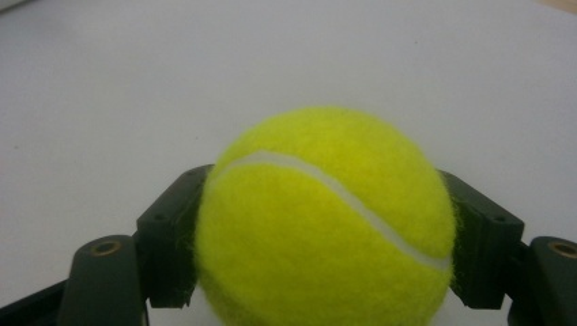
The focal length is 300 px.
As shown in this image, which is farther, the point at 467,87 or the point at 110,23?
the point at 110,23

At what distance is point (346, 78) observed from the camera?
0.20 meters

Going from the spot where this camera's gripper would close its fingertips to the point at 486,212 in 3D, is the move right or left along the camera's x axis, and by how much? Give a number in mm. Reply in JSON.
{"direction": "right", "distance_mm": 39}

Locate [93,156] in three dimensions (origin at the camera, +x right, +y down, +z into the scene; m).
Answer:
(-0.109, -0.003, 0.165)

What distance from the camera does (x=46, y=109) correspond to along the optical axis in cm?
18.2

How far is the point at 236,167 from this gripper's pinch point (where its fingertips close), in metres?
0.05

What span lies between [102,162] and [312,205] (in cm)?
15.2

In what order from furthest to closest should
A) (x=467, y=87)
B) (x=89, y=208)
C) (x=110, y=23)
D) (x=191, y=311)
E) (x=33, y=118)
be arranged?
(x=110, y=23), (x=467, y=87), (x=33, y=118), (x=89, y=208), (x=191, y=311)

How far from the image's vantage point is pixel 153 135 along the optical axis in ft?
0.57

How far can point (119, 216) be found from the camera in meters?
0.15

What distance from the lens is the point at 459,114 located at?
18.8 centimetres

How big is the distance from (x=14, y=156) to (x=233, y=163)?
0.17 meters

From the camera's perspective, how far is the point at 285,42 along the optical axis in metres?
0.22

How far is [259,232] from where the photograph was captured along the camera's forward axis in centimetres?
5.8

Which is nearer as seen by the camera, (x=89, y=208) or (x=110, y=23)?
(x=89, y=208)

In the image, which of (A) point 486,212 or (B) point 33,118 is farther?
(B) point 33,118

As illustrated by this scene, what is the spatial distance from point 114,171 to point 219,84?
0.08m

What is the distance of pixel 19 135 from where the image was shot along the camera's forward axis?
171mm

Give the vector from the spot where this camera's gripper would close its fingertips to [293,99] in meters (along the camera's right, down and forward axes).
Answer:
(-0.005, -0.047, 0.079)

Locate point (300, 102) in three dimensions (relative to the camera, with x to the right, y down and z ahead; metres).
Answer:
(0.008, -0.039, 0.190)

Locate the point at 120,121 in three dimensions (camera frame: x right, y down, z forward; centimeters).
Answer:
(-10.2, -2.5, 17.9)

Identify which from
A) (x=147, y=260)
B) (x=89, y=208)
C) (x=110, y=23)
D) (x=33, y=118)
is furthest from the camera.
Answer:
(x=110, y=23)

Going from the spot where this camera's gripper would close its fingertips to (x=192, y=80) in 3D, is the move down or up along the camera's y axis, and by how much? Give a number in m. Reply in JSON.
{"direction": "up", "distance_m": 0.062}

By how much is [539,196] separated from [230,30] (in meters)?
0.23

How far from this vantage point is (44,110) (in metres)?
0.18

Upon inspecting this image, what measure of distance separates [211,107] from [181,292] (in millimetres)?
136

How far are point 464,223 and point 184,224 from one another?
2.73 inches
